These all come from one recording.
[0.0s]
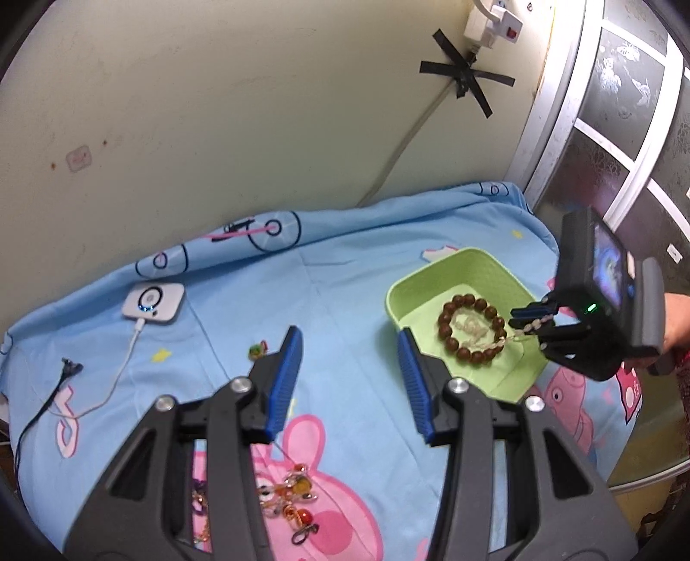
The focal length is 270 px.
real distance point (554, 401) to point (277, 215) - 0.436 meters
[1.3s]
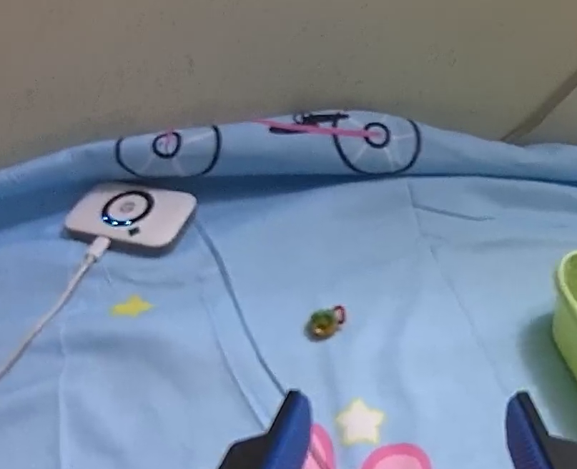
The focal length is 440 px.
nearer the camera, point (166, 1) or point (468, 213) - point (166, 1)
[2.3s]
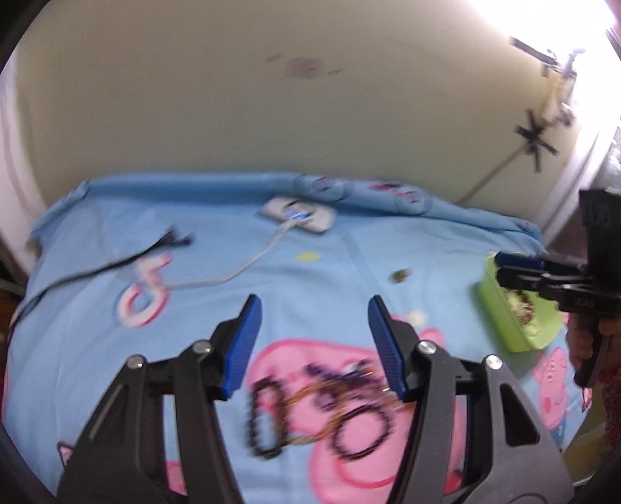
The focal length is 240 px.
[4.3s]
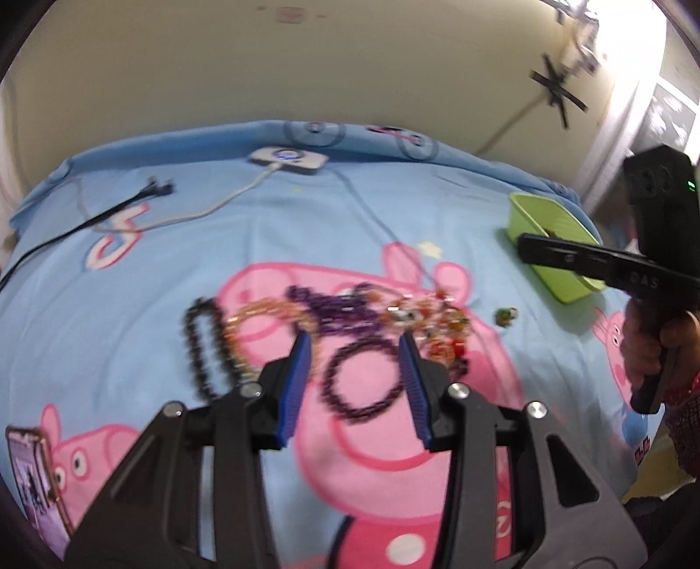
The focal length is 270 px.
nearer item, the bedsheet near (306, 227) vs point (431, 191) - the bedsheet near (306, 227)
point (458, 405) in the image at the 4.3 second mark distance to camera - 0.069 meters
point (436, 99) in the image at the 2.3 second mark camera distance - 0.275 meters
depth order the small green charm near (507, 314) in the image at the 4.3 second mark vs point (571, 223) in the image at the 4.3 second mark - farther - point (571, 223) in the image at the 4.3 second mark
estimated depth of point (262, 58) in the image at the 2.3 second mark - 0.220 meters
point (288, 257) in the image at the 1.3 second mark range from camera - 0.294 meters
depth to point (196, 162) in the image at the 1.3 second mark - 0.317 meters
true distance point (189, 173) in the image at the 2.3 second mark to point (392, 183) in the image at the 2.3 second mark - 0.328 meters
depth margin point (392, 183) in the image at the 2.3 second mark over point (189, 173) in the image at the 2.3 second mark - 0.061 meters
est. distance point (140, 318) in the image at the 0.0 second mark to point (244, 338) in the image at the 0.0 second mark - 0.150 meters
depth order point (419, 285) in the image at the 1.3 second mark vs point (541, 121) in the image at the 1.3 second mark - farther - point (541, 121) in the image at the 1.3 second mark
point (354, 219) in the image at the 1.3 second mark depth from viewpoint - 0.318 meters
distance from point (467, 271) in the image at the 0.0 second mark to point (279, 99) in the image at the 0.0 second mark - 0.310 meters
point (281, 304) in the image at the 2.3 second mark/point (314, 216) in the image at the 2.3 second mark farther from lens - point (314, 216) in the image at the 2.3 second mark
